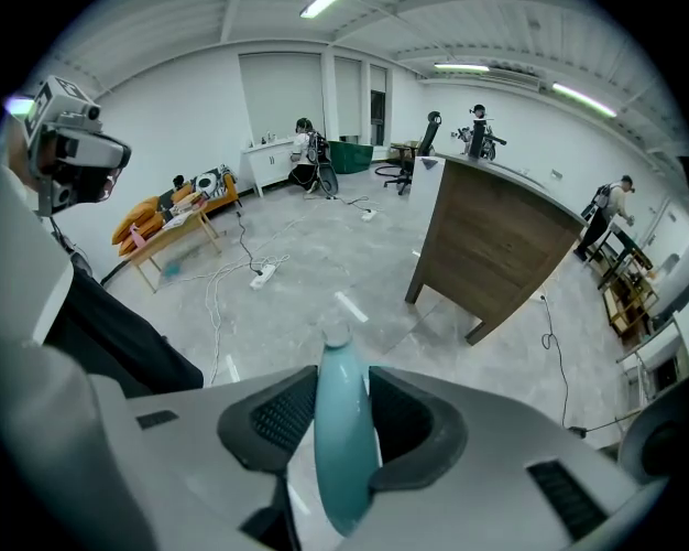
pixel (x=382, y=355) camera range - 0.72m
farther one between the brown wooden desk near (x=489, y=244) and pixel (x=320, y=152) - pixel (x=320, y=152)
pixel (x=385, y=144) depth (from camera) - 3.73m
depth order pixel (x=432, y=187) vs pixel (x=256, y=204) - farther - pixel (x=256, y=204)
